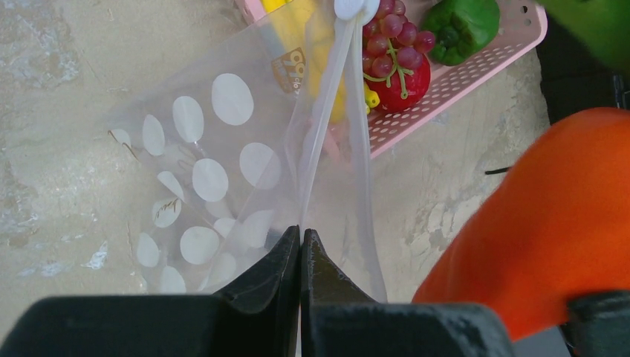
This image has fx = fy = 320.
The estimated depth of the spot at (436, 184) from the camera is 17.4 inches.
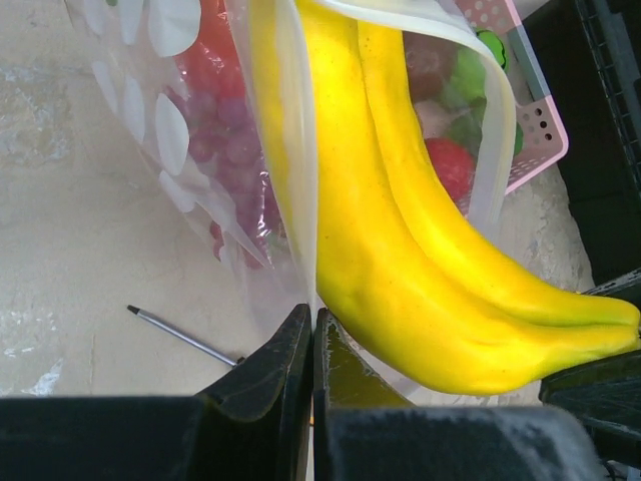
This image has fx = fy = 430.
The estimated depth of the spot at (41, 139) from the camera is 13.1 inches.
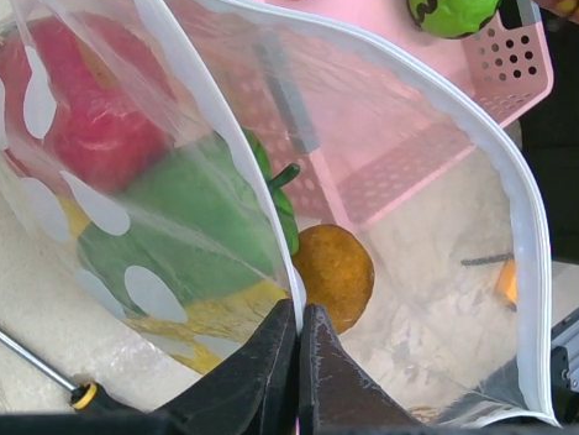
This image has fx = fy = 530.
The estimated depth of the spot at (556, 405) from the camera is 23.0 inches.
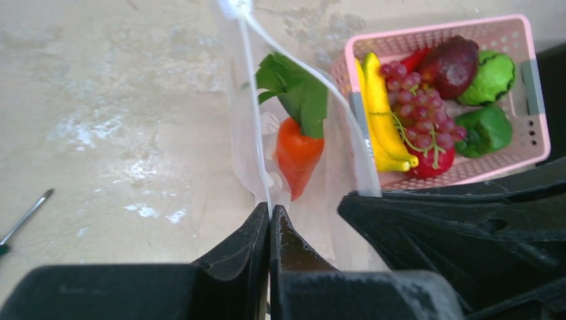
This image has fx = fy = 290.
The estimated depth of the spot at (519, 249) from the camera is 4.3 inches.
